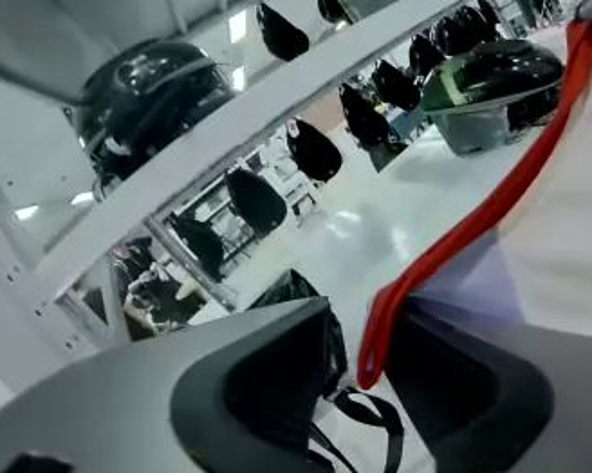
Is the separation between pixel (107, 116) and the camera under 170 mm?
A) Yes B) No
B
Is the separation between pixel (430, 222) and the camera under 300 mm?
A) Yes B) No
B
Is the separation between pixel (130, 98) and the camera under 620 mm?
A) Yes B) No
A
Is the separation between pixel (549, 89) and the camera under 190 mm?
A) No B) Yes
A
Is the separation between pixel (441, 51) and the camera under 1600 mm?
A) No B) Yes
B
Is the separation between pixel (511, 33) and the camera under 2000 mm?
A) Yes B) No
A
